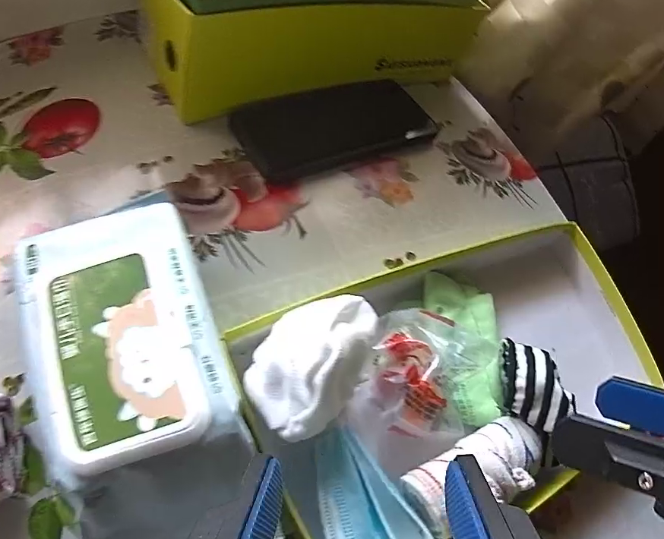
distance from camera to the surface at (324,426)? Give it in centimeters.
19.7 centimeters

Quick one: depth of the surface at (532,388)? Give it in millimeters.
224 millimeters

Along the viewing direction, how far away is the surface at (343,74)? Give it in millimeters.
374 millimeters

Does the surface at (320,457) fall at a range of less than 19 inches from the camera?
Yes

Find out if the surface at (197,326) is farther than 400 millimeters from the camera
No

